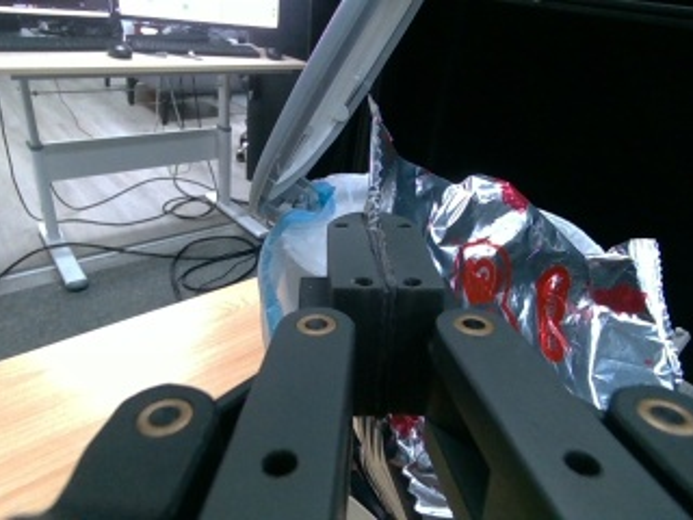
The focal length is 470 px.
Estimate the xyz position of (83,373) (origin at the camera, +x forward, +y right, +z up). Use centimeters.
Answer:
(47.4, -27.1, -11.7)

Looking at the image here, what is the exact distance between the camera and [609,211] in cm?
116.9

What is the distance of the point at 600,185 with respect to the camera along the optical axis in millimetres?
1166

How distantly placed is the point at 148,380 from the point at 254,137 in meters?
1.90

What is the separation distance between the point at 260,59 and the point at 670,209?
138.3cm

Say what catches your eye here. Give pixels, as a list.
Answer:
- lid (334, 89)
- bag (531, 284)

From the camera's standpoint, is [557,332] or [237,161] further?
[237,161]

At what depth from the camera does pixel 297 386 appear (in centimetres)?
6.3

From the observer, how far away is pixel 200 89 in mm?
3303

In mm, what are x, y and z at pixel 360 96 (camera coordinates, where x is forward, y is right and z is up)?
(360, 11, 126)

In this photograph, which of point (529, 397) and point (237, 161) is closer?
point (529, 397)

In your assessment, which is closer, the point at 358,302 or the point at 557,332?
the point at 358,302

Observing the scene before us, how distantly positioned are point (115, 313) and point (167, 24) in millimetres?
1071

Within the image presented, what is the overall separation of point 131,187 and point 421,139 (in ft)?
5.00

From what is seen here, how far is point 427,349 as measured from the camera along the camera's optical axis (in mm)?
89

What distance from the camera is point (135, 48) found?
5.030ft

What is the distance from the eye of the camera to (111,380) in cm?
47.1

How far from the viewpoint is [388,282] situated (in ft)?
0.29
